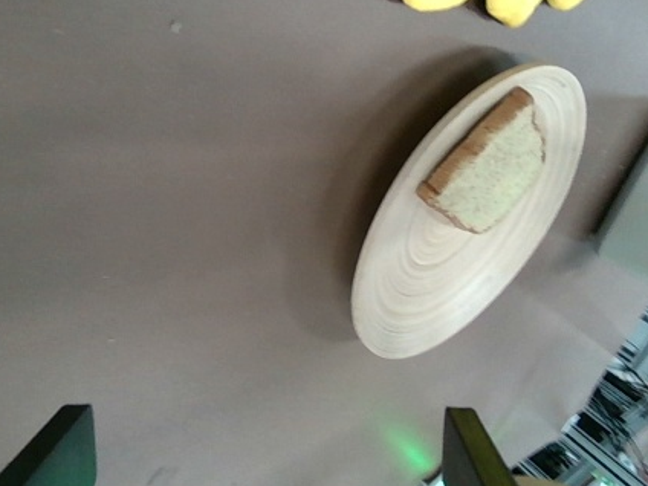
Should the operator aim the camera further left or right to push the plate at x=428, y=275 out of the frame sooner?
Left.
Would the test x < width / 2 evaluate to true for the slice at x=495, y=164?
No.
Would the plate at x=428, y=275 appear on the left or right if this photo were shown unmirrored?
Right.
